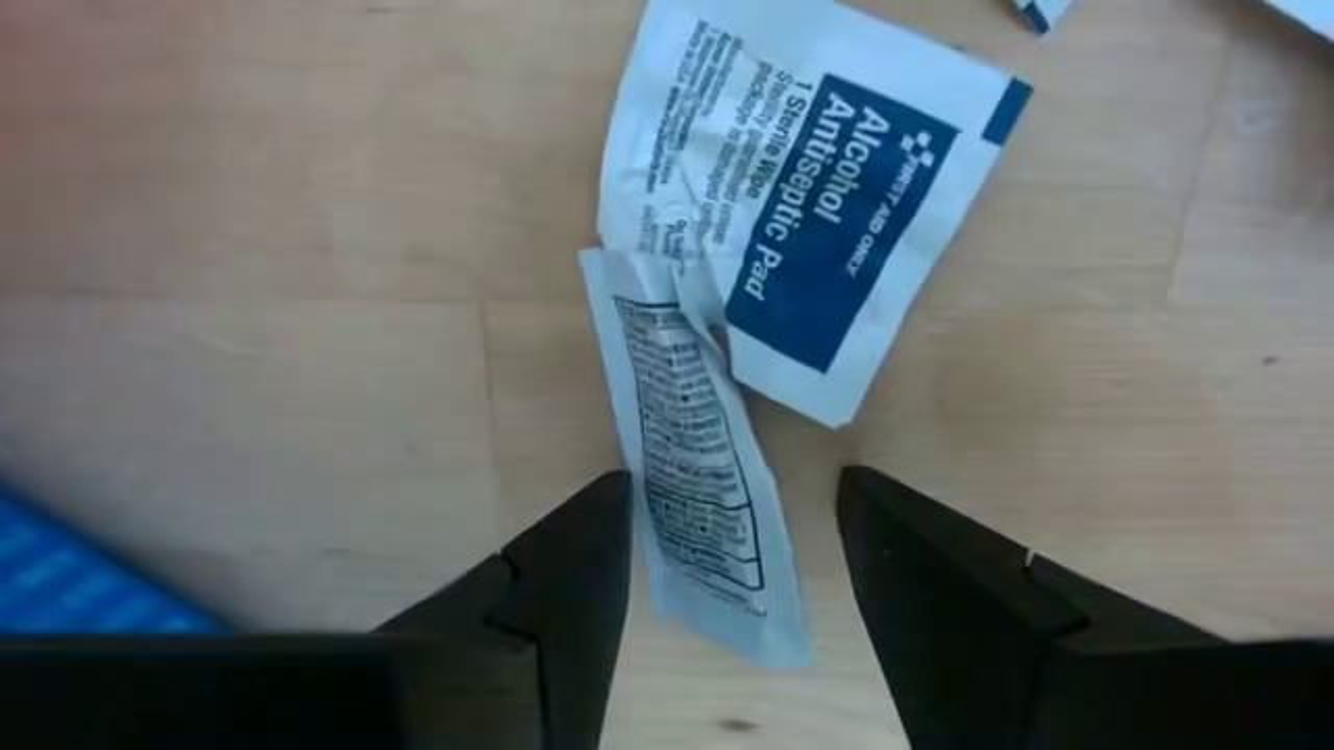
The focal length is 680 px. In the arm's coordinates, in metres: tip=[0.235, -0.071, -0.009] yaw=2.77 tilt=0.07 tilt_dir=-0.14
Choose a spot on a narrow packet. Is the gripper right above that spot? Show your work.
Narrow packet: at (699, 469)
Where the gripper would land: (733, 493)
Error right in the image ~ -0.006 m
Error up in the image ~ 0.007 m
Image right, in the arm's axes = (cos(yaw), sin(yaw)) = (cos(2.77), sin(2.77)) = (-0.932, 0.363)
Image up, in the arm's axes = (-sin(yaw), cos(yaw)) = (-0.363, -0.932)
Move = error right * image right + error up * image up = -0.006 * (-0.932, 0.363) + 0.007 * (-0.363, -0.932) = (0.003, -0.009) m
Target = tip + move = (0.235, -0.071) + (0.003, -0.009) = (0.238, -0.080) m
Distance to move = sqrt(0.003**2 + (-0.009)**2) = 0.009 m
Lined up (within 0.02 m)? 0.009 < 0.02, so yes
